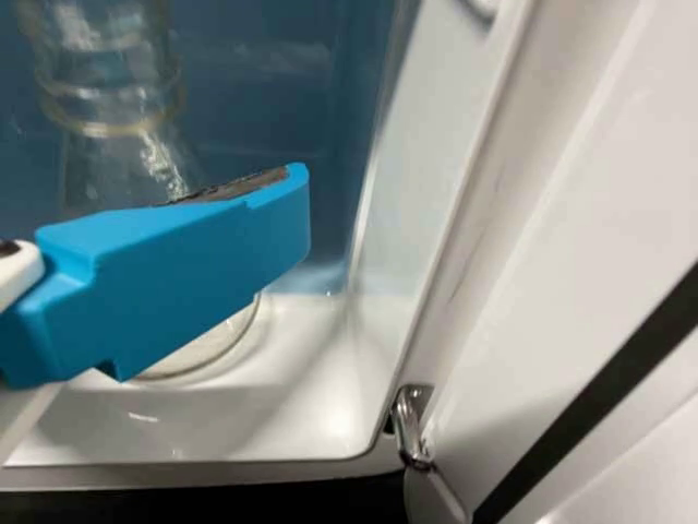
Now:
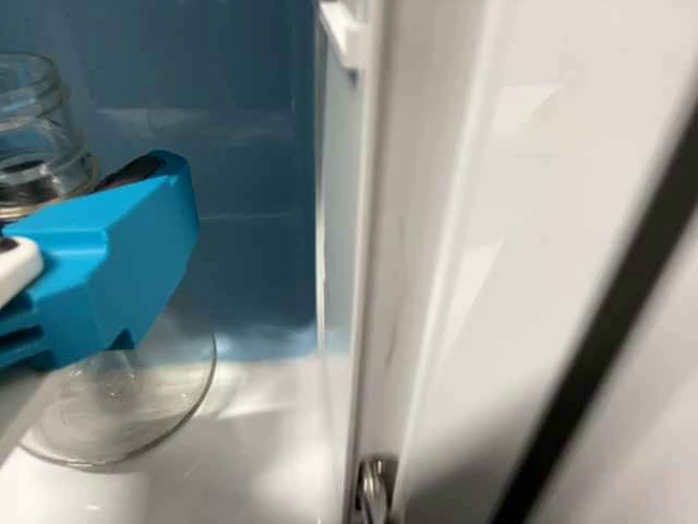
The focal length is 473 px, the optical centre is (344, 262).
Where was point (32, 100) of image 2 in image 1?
[137, 17]
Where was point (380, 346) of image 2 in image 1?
[451, 281]
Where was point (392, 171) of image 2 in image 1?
[509, 118]
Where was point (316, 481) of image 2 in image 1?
[346, 406]
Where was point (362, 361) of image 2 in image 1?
[431, 294]
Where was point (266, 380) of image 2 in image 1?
[297, 315]
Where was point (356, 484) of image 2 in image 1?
[394, 406]
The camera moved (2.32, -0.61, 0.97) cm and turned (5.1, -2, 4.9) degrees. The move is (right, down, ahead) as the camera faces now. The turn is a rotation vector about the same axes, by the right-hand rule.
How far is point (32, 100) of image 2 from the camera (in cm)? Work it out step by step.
In image 1: (137, 17)
Lens distortion: small
Corrected for the turn = (137, 17) rotated by (-5.1, 2, -4.9) degrees = (147, 88)
Disparity in x = 147 − 32 = 115 px
Pixels from centre = 147 − 344 = -197 px
Depth = (focal length × move right − pixels from centre × move ahead) ÷ disparity = (473 × 2.32 − (-197) × 0.97) ÷ 115 = (1097.36 − (-191.09)) ÷ 115 = 1288.45 ÷ 115 = 11.2 cm
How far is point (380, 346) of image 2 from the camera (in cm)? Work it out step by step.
In image 1: (451, 281)
Lens distortion: small
Corrected for the turn = (451, 281) rotated by (-5.1, 2, -4.9) degrees = (472, 314)
Disparity in x = 472 − 380 = 92 px
Pixels from centre = 472 − 344 = 128 px
Depth = (focal length × move right − pixels from centre × move ahead) ÷ disparity = (473 × 2.32 − 128 × 0.97) ÷ 92 = (1097.36 − 124.16) ÷ 92 = 973.2 ÷ 92 = 10.6 cm
